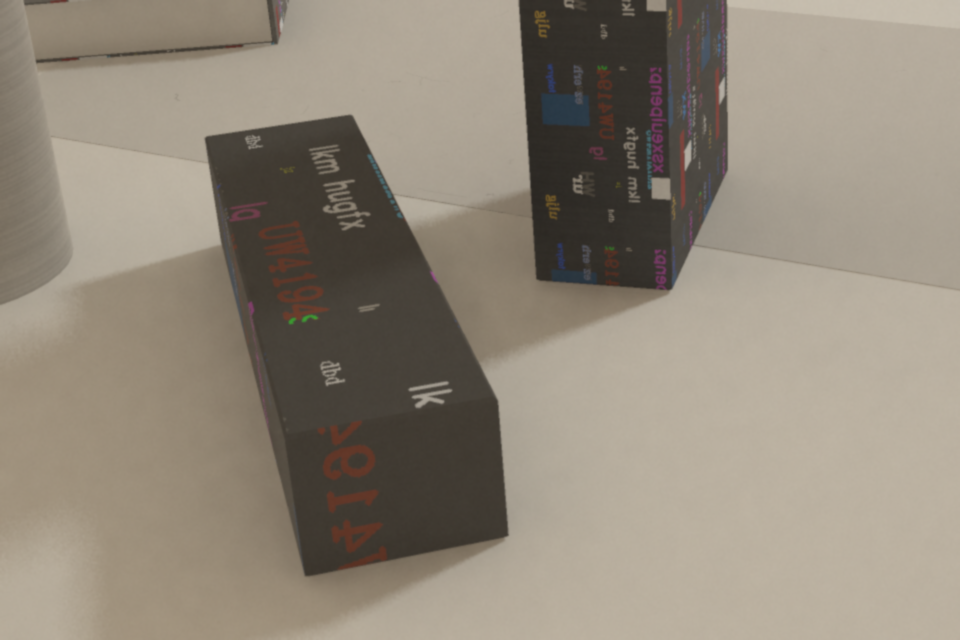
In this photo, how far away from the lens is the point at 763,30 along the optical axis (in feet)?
2.200

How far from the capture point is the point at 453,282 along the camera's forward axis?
19.25 inches

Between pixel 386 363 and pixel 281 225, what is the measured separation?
8.6 cm

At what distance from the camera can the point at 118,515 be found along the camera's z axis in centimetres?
39.2

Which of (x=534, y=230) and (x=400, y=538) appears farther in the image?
(x=534, y=230)

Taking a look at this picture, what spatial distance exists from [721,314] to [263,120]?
229 millimetres

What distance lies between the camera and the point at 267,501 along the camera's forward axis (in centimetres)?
39.3

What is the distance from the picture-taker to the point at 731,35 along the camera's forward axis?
66.8 cm

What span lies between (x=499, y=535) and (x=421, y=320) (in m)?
0.054

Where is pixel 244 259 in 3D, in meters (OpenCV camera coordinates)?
(-0.060, -0.015, 0.427)

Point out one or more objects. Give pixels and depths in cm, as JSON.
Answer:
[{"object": "box", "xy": [354, 352], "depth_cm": 37.8}]

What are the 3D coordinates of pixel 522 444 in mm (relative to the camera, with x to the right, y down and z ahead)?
(10, 30, 407)

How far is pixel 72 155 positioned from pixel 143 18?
0.113 meters

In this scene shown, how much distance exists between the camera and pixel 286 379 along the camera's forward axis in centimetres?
36.9

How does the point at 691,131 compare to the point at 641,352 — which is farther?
the point at 691,131

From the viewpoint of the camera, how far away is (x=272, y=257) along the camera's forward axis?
16.79 inches

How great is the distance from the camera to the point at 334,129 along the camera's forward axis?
505 millimetres
